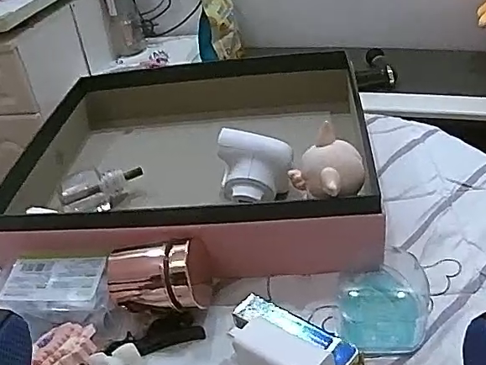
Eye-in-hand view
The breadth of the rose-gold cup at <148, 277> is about 4.0cm.
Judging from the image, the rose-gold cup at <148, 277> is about 6.3cm long.
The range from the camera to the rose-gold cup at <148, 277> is 29.5cm.
